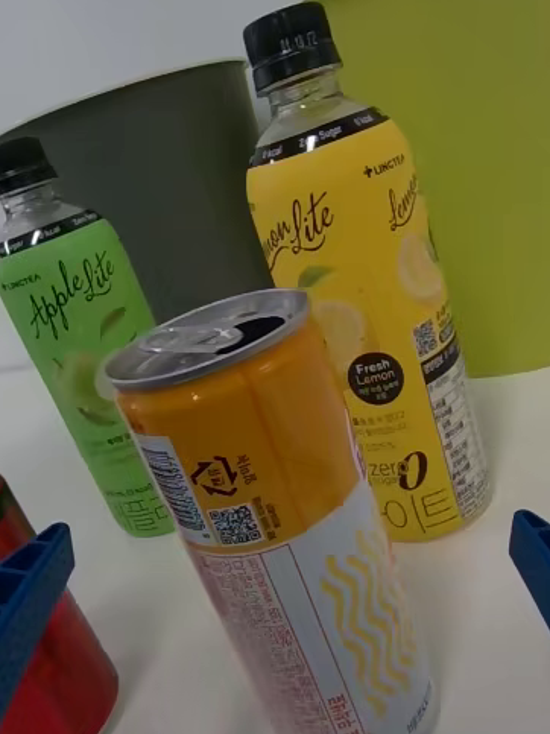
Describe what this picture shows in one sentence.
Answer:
Several drink containers, including plastic bottles and cans, stand on a white surface in front of larger bins or panels, with blue gripper fingers at the edges.
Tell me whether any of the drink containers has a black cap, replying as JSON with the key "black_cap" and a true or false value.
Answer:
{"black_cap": true}
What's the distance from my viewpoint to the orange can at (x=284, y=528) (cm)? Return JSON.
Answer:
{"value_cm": 13.4}
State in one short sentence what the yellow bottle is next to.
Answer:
The yellow bottle is next to an orange and white can.
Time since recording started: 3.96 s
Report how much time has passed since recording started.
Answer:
3.96 s
